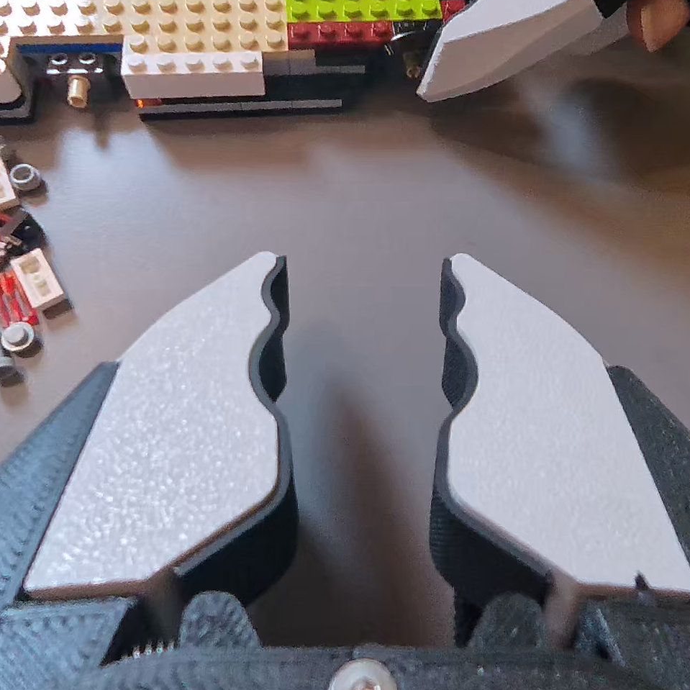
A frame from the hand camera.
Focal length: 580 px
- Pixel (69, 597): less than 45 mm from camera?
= nope
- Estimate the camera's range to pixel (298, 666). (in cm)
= 5.5
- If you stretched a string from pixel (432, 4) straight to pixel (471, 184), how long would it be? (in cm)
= 5.6
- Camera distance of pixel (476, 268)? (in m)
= 0.118
